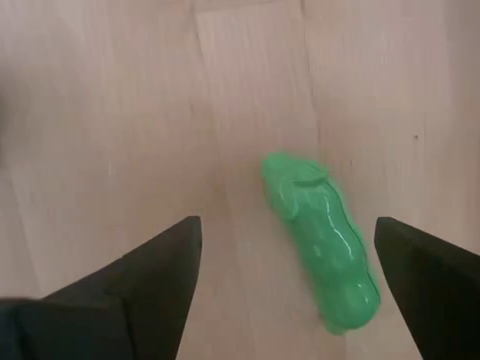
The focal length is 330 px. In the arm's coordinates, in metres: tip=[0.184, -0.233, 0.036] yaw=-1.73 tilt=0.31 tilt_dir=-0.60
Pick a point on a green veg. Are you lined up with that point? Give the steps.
Green veg: pixel (321, 240)
Where the gripper would land: (262, 211)
Error right in the picture ≈ 0.019 m
Error up in the picture ≈ -0.007 m
Picture right, in the arm's axes = (cos(yaw), sin(yaw)) = (cos(-1.73), sin(-1.73)) = (-0.159, -0.987)
Picture up, in the arm's axes = (-sin(yaw), cos(yaw)) = (0.987, -0.159)
Move = error right · picture right + error up · picture up = 0.019 · (-0.159, -0.987) + (-0.007) · (0.987, -0.159) = (-0.010, -0.018) m
Target = tip + move = (0.184, -0.233) + (-0.010, -0.018) = (0.174, -0.251) m
Distance to move = √((-0.010)² + (-0.018)²) = 0.021 m
Lined up (within 0.02 m)? 0.021 ≥ 0.02, so no
